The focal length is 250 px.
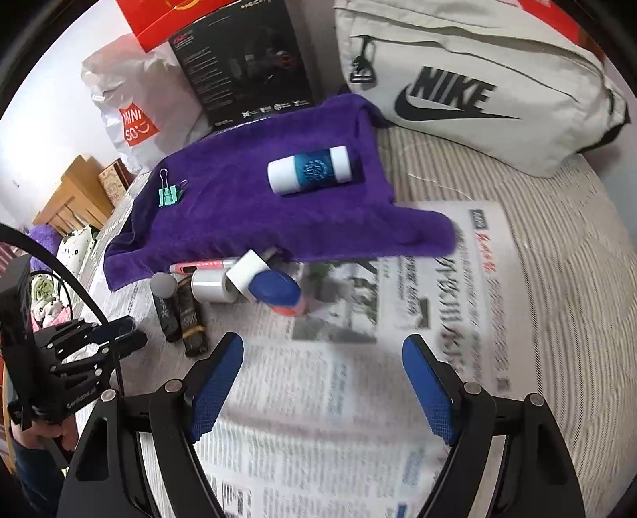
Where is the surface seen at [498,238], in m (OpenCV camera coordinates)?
(0.145, -0.019, 0.160)

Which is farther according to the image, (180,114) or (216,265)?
(180,114)

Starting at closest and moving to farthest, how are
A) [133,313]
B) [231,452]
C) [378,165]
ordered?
[231,452] < [378,165] < [133,313]

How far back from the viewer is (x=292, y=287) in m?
0.156

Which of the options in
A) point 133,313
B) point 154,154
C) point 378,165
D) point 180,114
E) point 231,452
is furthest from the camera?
point 154,154

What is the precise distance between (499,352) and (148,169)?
0.630m

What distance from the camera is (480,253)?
161mm

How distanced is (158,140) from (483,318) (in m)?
0.537

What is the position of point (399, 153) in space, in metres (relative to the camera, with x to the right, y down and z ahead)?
(0.092, -0.122, 0.253)

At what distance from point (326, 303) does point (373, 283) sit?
0.123 ft

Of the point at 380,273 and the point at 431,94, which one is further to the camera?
the point at 431,94

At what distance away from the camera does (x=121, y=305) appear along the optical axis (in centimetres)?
23.5

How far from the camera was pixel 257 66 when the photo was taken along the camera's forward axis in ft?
0.983

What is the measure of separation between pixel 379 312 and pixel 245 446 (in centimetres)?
13.3

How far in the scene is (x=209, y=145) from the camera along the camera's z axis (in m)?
0.323

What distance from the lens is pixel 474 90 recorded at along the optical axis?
171 millimetres

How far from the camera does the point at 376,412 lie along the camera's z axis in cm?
12.6

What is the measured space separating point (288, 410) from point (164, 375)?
0.400 ft

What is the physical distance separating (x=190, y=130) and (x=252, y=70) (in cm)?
17.5

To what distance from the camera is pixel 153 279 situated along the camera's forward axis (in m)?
0.191

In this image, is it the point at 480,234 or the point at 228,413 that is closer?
the point at 228,413

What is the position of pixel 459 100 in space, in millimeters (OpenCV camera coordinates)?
(147, -171, 191)

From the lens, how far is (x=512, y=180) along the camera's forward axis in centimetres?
19.9
